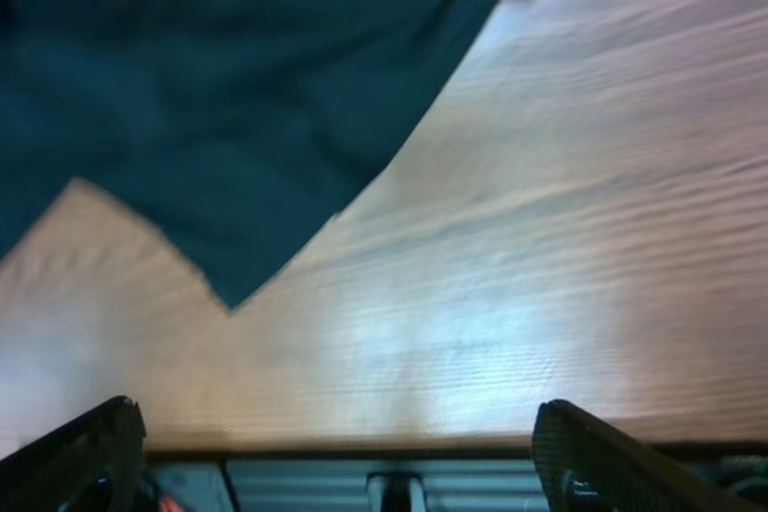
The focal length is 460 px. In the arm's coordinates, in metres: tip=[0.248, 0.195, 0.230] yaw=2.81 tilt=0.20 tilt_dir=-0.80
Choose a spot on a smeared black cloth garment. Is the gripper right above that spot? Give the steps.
Smeared black cloth garment: pixel (229, 108)
Going straight down, the gripper lands at: (400, 190)
Offset right in the image ≈ -0.120 m
Offset up in the image ≈ 0.054 m
Image right, in the arm's axes = (cos(yaw), sin(yaw)) = (cos(2.81), sin(2.81)) = (-0.946, 0.326)
Image up, in the arm's axes = (-sin(yaw), cos(yaw)) = (-0.326, -0.946)
Move = offset right * image right + offset up * image up = -0.120 * (-0.946, 0.326) + 0.054 * (-0.326, -0.946) = (0.096, -0.090) m
Goal = tip + move = (0.248, 0.195) + (0.096, -0.090) = (0.344, 0.105) m
Distance to move = sqrt(0.096^2 + (-0.090)^2) = 0.132 m
Lined up (within 0.02 m)? 0.132 >= 0.02, so no
